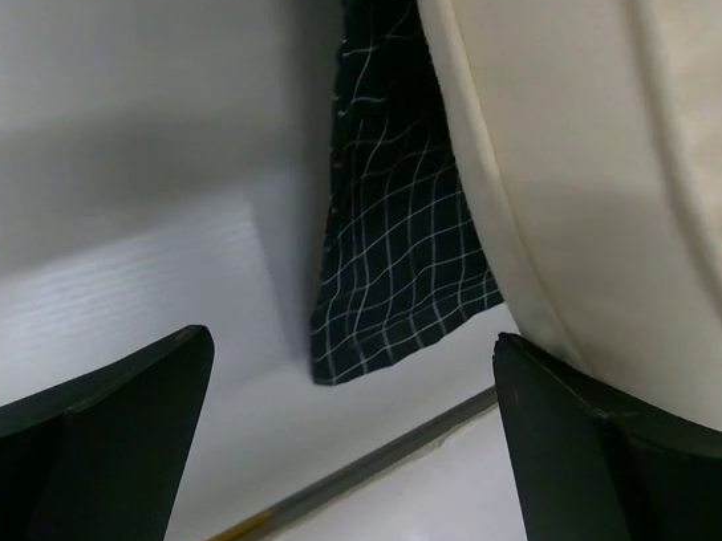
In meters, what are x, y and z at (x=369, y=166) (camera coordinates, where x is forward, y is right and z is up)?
(0.207, 0.003, 0.041)

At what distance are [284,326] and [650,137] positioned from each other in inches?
6.40

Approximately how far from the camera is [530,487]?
0.376ft

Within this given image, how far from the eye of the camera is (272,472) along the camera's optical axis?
0.826 feet

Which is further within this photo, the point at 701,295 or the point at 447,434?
the point at 447,434

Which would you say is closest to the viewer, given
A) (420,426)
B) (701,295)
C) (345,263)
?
(701,295)

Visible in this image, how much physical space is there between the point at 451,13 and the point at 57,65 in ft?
0.368

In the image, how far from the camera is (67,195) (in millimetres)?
161

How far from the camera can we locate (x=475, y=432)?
0.324 m

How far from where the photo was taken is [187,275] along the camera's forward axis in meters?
0.191

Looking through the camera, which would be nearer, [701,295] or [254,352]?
[701,295]

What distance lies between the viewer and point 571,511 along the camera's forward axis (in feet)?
0.298

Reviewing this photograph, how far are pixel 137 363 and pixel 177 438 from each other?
2.5 cm

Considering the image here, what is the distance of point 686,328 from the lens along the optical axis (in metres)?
0.100

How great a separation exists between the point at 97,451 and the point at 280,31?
0.469ft

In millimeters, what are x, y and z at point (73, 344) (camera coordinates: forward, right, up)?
(179, -99, -25)

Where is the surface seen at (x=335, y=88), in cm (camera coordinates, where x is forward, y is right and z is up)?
(19.1, -0.9, 6.6)

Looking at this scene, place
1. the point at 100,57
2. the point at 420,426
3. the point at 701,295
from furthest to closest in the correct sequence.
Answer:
the point at 420,426
the point at 100,57
the point at 701,295

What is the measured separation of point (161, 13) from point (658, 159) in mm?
142

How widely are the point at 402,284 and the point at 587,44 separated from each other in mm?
153

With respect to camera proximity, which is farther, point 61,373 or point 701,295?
point 61,373

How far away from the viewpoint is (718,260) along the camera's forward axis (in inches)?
3.74

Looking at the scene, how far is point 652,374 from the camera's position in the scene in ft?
0.346
